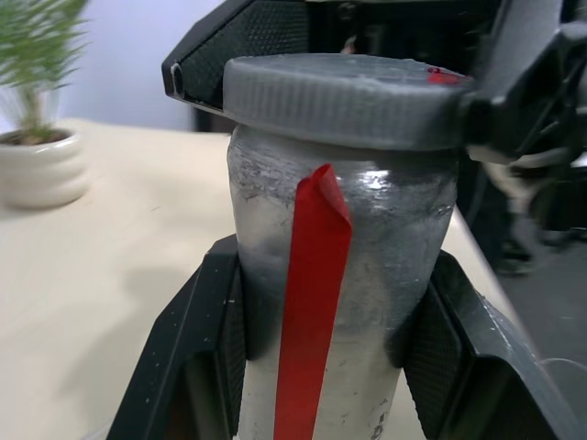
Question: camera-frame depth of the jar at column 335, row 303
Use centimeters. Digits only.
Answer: 6

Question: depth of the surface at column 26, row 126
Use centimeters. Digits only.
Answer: 42

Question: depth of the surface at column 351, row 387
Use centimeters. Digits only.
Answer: 7

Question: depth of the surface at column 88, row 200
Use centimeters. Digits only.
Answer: 46

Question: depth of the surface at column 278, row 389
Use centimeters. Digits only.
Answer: 7

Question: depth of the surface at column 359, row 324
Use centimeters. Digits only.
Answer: 7

